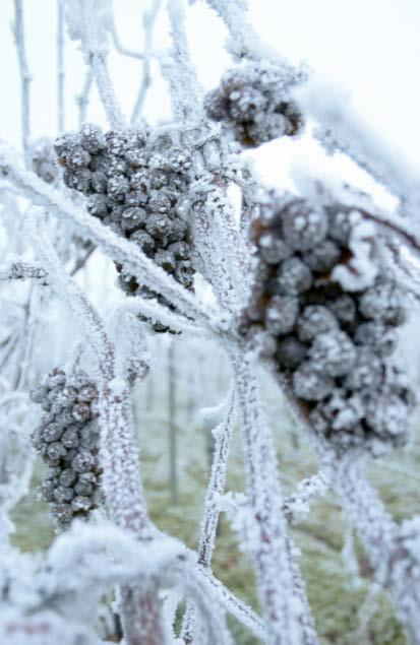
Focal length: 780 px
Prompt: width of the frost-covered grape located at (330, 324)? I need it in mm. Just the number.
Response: 57

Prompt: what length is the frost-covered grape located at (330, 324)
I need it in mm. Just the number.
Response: 105

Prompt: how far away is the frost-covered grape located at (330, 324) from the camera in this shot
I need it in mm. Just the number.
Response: 291

